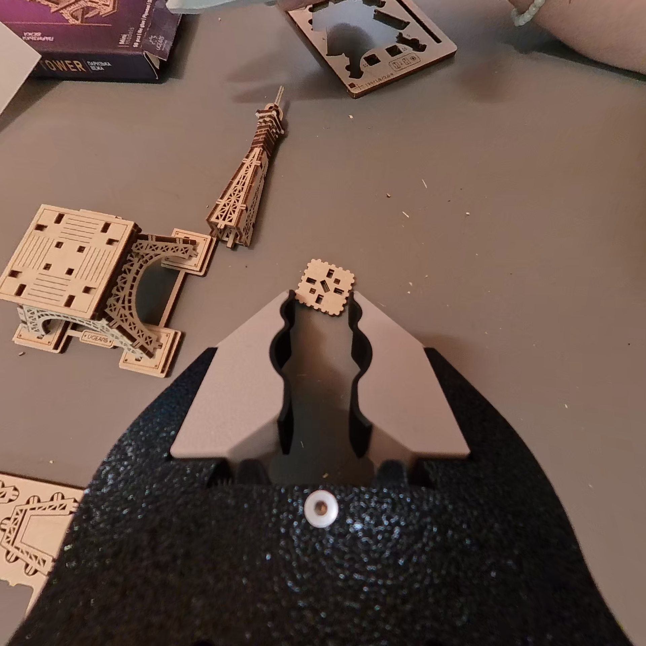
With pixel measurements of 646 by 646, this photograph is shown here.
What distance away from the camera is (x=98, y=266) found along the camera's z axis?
0.117 meters

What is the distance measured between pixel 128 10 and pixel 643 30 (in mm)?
343

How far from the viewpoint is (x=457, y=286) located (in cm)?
15.7

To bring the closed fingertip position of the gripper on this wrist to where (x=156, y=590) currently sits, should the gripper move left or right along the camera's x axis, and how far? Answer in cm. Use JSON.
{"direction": "left", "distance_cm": 2.5}

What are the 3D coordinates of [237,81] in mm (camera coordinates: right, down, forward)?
(-61, -173, 195)

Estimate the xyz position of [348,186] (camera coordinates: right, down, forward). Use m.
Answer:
(0.016, -0.087, 0.174)

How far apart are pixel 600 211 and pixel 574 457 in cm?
14.9

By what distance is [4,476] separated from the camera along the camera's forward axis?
127mm

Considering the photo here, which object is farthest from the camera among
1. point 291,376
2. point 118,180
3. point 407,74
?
point 407,74

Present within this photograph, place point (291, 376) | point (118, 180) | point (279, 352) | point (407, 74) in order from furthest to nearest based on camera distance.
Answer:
1. point (407, 74)
2. point (118, 180)
3. point (291, 376)
4. point (279, 352)

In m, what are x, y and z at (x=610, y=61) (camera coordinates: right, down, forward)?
(0.210, -0.191, 0.198)

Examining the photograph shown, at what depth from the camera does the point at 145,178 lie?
0.568ft

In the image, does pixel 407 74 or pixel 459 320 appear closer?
pixel 459 320

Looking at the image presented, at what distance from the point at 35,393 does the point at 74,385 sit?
0.063ft

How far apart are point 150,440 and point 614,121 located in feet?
1.047

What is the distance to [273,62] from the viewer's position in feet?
0.656

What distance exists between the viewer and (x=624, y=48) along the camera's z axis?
0.186m

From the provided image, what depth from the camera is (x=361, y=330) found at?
104 mm

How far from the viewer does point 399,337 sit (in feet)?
0.331

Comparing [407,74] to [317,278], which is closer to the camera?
[317,278]

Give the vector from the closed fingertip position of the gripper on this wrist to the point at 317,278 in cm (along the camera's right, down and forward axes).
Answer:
(-0.3, -1.0, -0.2)

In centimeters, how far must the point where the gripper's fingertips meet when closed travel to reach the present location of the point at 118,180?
15.2

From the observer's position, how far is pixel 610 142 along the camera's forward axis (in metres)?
0.183

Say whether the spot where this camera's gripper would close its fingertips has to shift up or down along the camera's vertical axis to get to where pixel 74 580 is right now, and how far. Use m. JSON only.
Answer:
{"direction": "down", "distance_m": 0.057}

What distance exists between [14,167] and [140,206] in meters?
0.090

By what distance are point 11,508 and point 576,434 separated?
272 millimetres

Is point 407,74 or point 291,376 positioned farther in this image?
point 407,74
